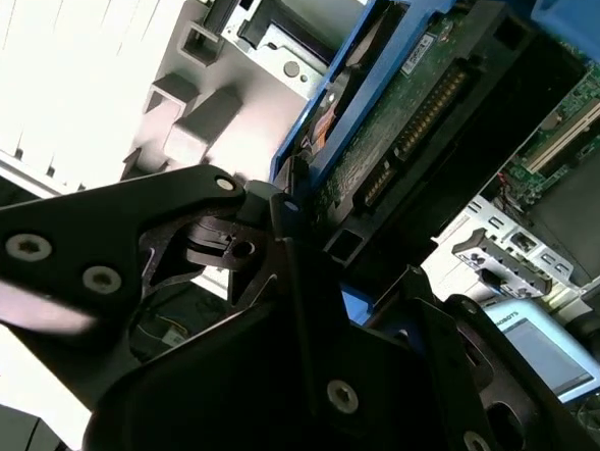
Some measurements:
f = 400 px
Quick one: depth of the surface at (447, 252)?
Somewhere near 50.5 cm.
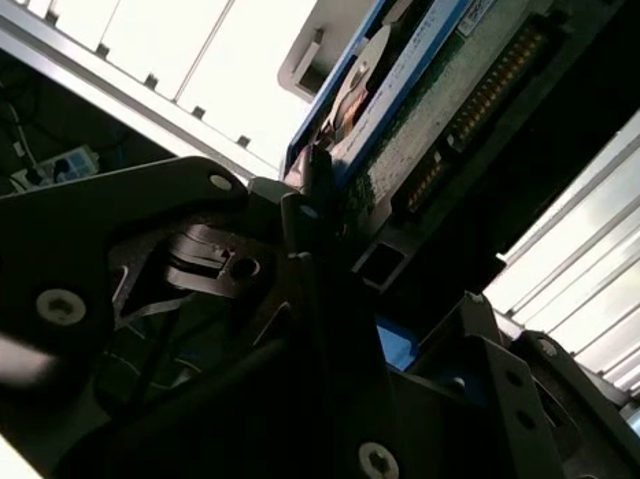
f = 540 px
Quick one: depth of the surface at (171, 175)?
Somewhere near 10.5 cm.
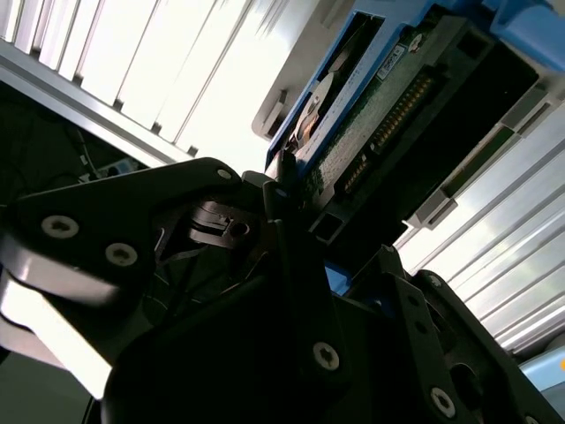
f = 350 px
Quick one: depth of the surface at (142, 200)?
Somewhere near 8.4 cm.
